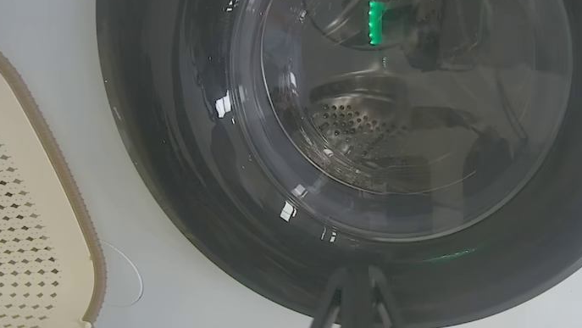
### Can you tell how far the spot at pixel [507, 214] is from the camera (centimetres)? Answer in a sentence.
In this image, the depth of the spot at pixel [507, 214] is roughly 37.0 centimeters.

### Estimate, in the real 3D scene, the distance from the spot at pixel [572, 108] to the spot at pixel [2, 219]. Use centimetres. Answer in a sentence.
The segment joining the spot at pixel [572, 108] and the spot at pixel [2, 219] has a length of 57.0 centimeters.

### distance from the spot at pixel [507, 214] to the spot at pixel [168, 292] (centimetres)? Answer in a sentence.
The vector from the spot at pixel [507, 214] to the spot at pixel [168, 292] has a length of 41.6 centimeters.

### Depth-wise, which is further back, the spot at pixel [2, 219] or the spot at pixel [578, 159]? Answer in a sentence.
Of the pair the spot at pixel [2, 219] and the spot at pixel [578, 159], the one farther out is the spot at pixel [2, 219].

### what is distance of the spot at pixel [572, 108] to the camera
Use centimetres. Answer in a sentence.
Seen from the camera, the spot at pixel [572, 108] lies at a depth of 33.0 centimeters.

